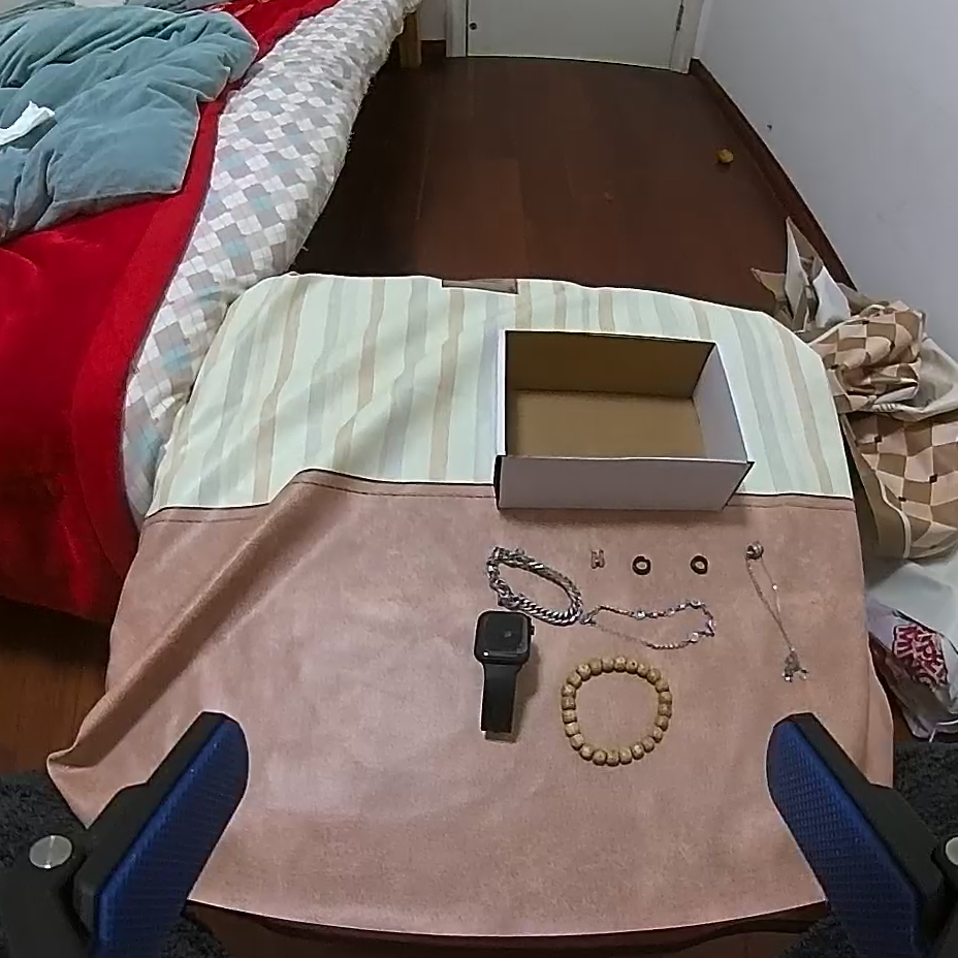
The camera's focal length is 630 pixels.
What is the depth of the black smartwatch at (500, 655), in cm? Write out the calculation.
Real span ≈ 7.7 cm
Edges: (494, 732), (505, 611)
Span in pixels = √((505 - 494)² + (732 - 611)²) = 121 px
Depth = focal length × real span / span in pixels = 630 × 7.7 / 121 = 40.1 cm
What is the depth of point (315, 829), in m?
0.363
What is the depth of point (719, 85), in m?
1.766
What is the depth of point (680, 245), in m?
1.366
